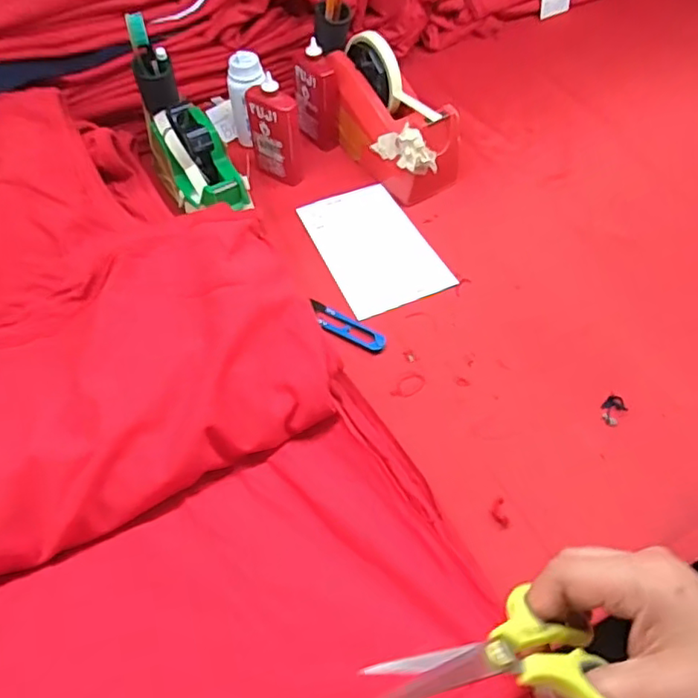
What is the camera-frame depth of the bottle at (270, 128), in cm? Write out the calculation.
Opposite edges: (267, 71), (284, 183)
Real size across the view: about 12.1 cm
Apparent size = sqrt((284 - 267)^2 + (183 - 71)^2) = 113 px
Focal length: about 590 px
Distance = focal length * real size / apparent size = 590 * 12.1 / 113 = 63.2 cm
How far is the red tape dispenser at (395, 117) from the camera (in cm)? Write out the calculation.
Opposite edges: (331, 55), (454, 181)
Real size across the view: about 19.3 cm
Apparent size = sqrt((454 - 331)^2 + (181 - 55)^2) = 176 px
Distance = focal length * real size / apparent size = 590 * 19.3 / 176 = 64.7 cm
